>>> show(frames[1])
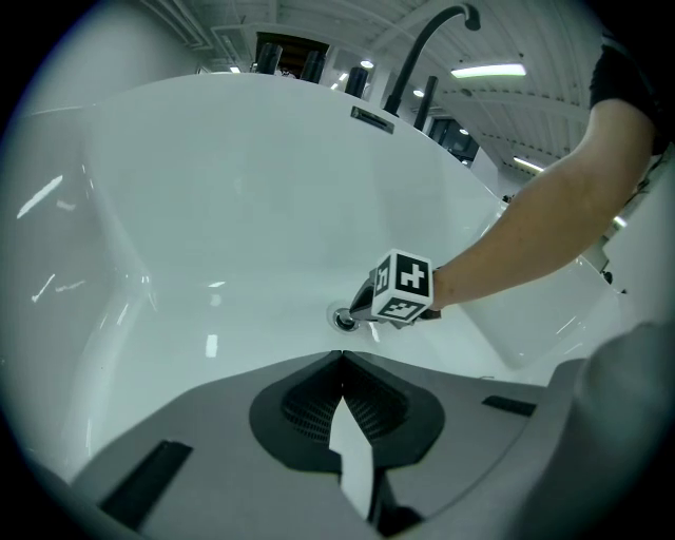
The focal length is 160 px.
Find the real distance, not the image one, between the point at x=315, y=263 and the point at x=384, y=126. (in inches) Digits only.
14.5
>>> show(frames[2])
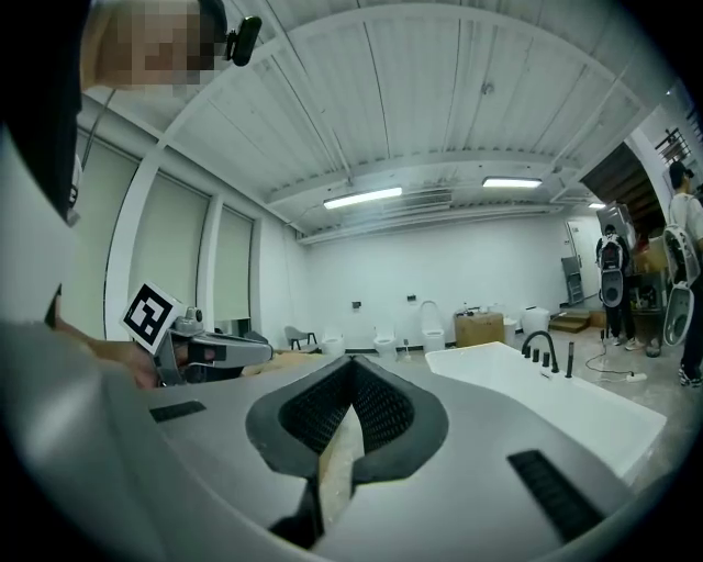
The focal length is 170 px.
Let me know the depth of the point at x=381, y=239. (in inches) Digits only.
145.2
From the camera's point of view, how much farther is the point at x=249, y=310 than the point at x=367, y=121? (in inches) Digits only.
40.8
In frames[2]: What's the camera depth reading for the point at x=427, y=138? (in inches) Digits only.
64.7
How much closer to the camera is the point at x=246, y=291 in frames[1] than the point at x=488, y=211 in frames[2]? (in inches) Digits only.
92.0
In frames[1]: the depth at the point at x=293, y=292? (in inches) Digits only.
15.0
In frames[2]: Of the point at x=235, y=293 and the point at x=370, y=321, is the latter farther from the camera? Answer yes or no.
Yes.
